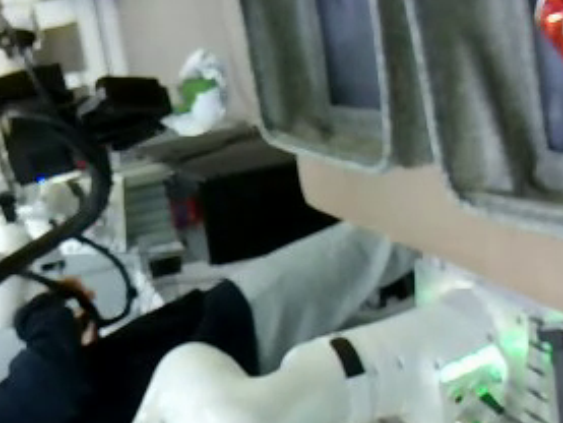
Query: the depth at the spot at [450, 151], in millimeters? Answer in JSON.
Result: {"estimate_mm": 513}
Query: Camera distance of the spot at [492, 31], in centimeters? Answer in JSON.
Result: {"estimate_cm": 51.3}
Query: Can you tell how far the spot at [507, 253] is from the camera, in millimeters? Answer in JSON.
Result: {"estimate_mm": 597}
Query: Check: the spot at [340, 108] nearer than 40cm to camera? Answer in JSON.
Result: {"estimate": false}
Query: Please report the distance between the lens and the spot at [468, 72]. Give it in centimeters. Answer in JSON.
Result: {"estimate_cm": 51.3}
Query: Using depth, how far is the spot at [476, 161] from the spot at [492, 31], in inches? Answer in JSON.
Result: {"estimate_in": 3.7}
